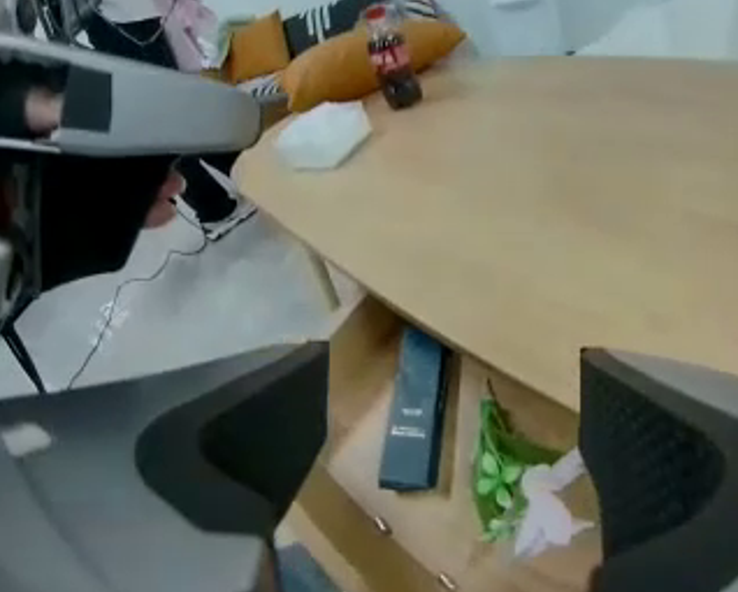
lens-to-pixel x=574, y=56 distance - 15.7in
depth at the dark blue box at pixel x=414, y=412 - 11.8in
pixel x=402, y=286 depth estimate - 10.5in
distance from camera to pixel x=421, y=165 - 14.3in
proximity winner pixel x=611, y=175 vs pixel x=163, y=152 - pixel x=163, y=152
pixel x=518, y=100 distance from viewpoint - 14.7in
